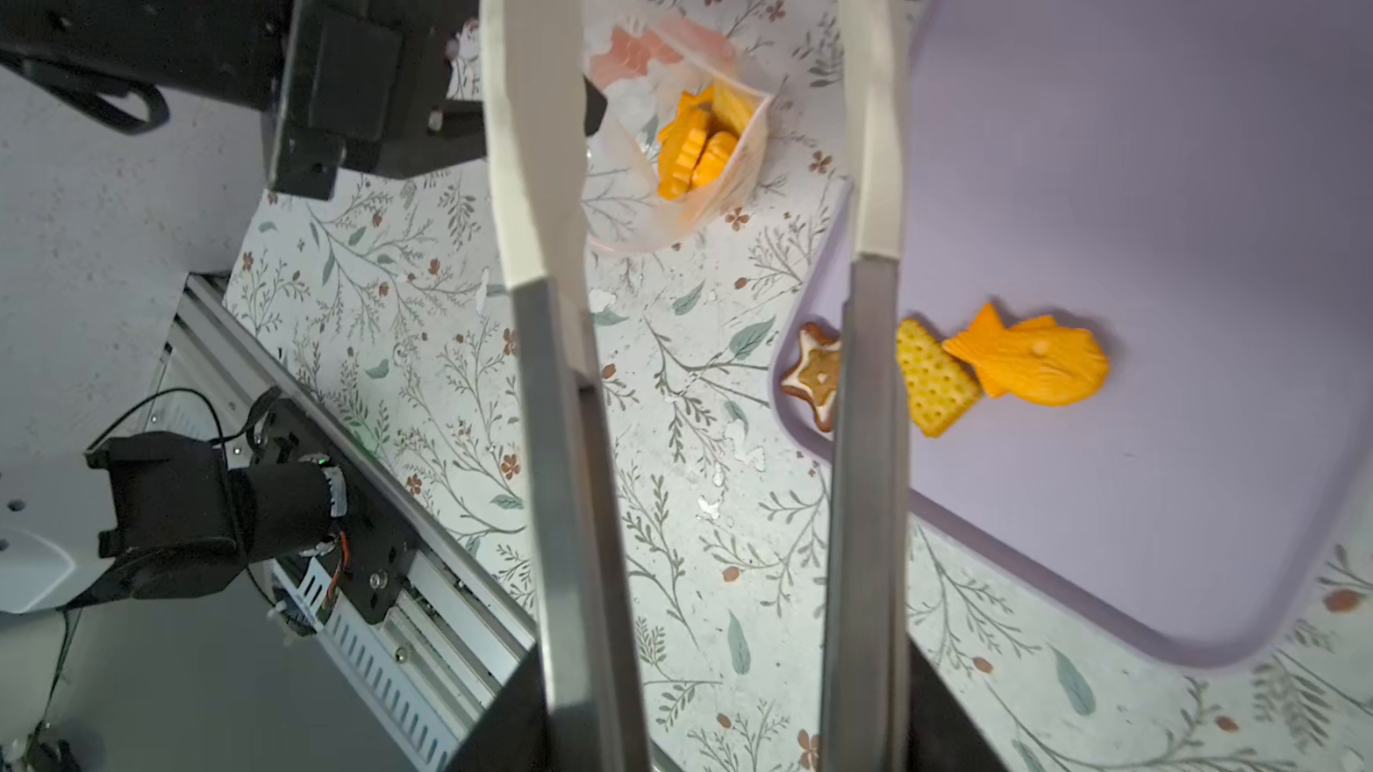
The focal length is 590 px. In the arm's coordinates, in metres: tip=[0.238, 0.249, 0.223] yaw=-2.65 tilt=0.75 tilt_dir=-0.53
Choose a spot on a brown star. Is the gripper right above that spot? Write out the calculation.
Brown star: at (812, 373)
Going straight down, the gripper lands at: (729, 653)
Offset right in the image ~ -0.047 m (measured in the arm's xy plane; from this camera angle, the point appears right of the landing spot)
Offset up in the image ~ 0.057 m
Image right, in the arm's axes = (cos(yaw), sin(yaw)) = (cos(-2.65), sin(-2.65)) = (-0.882, -0.472)
Image up, in the arm's axes = (-sin(yaw), cos(yaw)) = (0.472, -0.882)
Move = offset right * image right + offset up * image up = -0.047 * (-0.882, -0.472) + 0.057 * (0.472, -0.882) = (0.068, -0.028) m
Target = tip + move = (0.238, 0.249) + (0.068, -0.028) = (0.306, 0.221) m
Distance to move = sqrt(0.068**2 + (-0.028)**2) = 0.074 m
Lined up (within 0.02 m)? 0.074 >= 0.02, so no
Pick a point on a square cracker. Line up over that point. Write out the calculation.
Square cracker: at (936, 379)
Going straight down, the gripper lands at: (729, 653)
Offset right in the image ~ 0.011 m
Offset up in the image ~ 0.053 m
Image right, in the arm's axes = (cos(yaw), sin(yaw)) = (cos(-2.65), sin(-2.65)) = (-0.882, -0.472)
Image up, in the arm's axes = (-sin(yaw), cos(yaw)) = (0.472, -0.882)
Move = offset right * image right + offset up * image up = 0.011 * (-0.882, -0.472) + 0.053 * (0.472, -0.882) = (0.015, -0.052) m
Target = tip + move = (0.238, 0.249) + (0.015, -0.052) = (0.253, 0.197) m
Distance to move = sqrt(0.015**2 + (-0.052)**2) = 0.054 m
Lined up before moving (within 0.02 m)? 0.054 >= 0.02, so no
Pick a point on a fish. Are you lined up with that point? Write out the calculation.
Fish: at (1033, 360)
Going straight down, the gripper lands at: (729, 653)
Offset right in the image ~ 0.051 m
Offset up in the image ~ 0.060 m
Image right, in the arm's axes = (cos(yaw), sin(yaw)) = (cos(-2.65), sin(-2.65)) = (-0.882, -0.472)
Image up, in the arm's axes = (-sin(yaw), cos(yaw)) = (0.472, -0.882)
Move = offset right * image right + offset up * image up = 0.051 * (-0.882, -0.472) + 0.060 * (0.472, -0.882) = (-0.017, -0.077) m
Target = tip + move = (0.238, 0.249) + (-0.017, -0.077) = (0.221, 0.172) m
Distance to move = sqrt((-0.017)**2 + (-0.077)**2) = 0.079 m
Lined up (within 0.02 m)? 0.079 >= 0.02, so no
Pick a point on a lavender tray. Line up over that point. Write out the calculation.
Lavender tray: at (1212, 119)
Going straight down, the gripper lands at: (729, 653)
Offset right in the image ~ 0.126 m
Offset up in the image ~ 0.156 m
Image right, in the arm's axes = (cos(yaw), sin(yaw)) = (cos(-2.65), sin(-2.65)) = (-0.882, -0.472)
Image up, in the arm's axes = (-sin(yaw), cos(yaw)) = (0.472, -0.882)
Move = offset right * image right + offset up * image up = 0.126 * (-0.882, -0.472) + 0.156 * (0.472, -0.882) = (-0.038, -0.197) m
Target = tip + move = (0.238, 0.249) + (-0.038, -0.197) = (0.200, 0.052) m
Distance to move = sqrt((-0.038)**2 + (-0.197)**2) = 0.201 m
Lined up before moving (within 0.02 m)? 0.201 >= 0.02, so no
